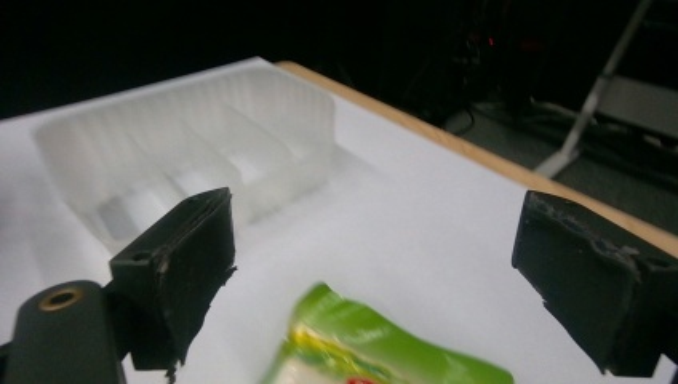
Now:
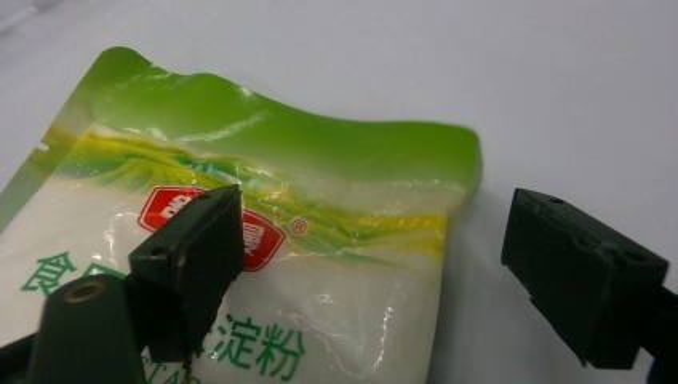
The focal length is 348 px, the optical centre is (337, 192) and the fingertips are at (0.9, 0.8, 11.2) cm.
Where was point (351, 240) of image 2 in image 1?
out of view
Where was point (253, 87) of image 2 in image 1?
[381, 311]
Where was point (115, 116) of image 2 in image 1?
[315, 322]
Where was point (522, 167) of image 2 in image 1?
out of view
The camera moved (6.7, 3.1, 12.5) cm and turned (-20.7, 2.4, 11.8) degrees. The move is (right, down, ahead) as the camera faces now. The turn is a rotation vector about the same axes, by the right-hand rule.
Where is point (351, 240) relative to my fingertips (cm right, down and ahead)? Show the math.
Match in image 1: out of view, so can't triangulate
Estimated depth ≈ 10.0 cm
Right of the camera = (x - centre x) * depth / focal length = (351 - 337) * 10.0 / 348 = 0.4 cm
Down from the camera = (y - centre y) * depth / focal length = (240 - 192) * 10.0 / 348 = 1.4 cm
From the fingertips = (right, down, depth) - fingertips = (0.4, 1.4, 10.0) - (0.9, 0.8, 11.2) = (-0.5, 0.6, -1.2) cm
Between the fingers? yes
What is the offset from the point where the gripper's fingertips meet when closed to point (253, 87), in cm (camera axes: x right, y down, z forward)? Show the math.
Match in image 1: (381, 311)
Lens distortion: small
With the camera's turn undone = (381, 311) rotated by (20.7, -2.4, -11.8) degrees = (374, 172)
Disparity in x = 374 - 253 = 121 px
Pixels from centre = 374 - 337 = 37 px
Depth = (focal length * move right - pixels from centre * move ahead) / disparity = (348 * 6.7 - 37 * 12.5) / 121 = (2331.6 - 462.5) / 121 = 1869.1 / 121 = 15.4 cm
Right of the camera = (x - centre x) * depth / focal length = (253 - 337) * 15.4 / 348 = -3.7 cm
Down from the camera = (y - centre y) * depth / focal length = (87 - 192) * 15.4 / 348 = -4.6 cm
From the fingertips = (right, down, depth) - fingertips = (-3.7, -4.6, 15.4) - (0.9, 0.8, 11.2) = (-4.6, -5.4, 4.2) cm
Between the fingers? no
